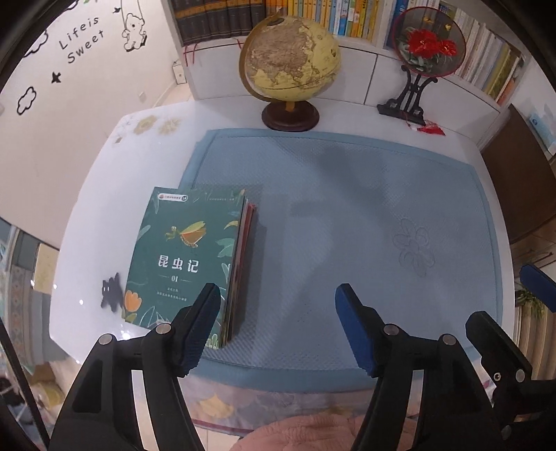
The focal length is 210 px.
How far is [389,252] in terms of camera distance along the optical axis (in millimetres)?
313

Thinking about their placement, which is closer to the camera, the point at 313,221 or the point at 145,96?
the point at 313,221

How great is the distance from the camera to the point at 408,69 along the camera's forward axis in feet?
1.019

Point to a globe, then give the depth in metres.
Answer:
(290,66), 0.253 metres

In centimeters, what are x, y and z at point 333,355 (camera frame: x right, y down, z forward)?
(8.3, 17.7, 26.1)

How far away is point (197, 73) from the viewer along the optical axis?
1.376 feet

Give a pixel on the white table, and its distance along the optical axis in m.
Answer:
(104, 194), 0.408 m

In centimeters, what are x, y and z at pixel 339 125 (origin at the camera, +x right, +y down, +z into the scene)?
(14.6, -24.0, 43.0)

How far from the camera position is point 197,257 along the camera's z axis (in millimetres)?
264

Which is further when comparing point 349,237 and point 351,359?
point 349,237

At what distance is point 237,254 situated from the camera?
0.947 feet

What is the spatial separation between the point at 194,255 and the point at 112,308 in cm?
23.8

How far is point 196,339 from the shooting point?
7.6 centimetres

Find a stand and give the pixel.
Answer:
(429, 43)

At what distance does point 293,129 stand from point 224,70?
24.9 centimetres

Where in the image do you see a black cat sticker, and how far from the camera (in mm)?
(112, 295), 312 mm

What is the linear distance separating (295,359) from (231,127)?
1.553ft

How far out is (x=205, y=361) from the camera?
264 millimetres

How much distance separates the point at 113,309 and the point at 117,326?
1.34 inches

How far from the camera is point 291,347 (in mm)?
269

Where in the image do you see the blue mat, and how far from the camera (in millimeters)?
[347,222], 337 millimeters

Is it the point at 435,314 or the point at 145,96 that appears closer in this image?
the point at 435,314
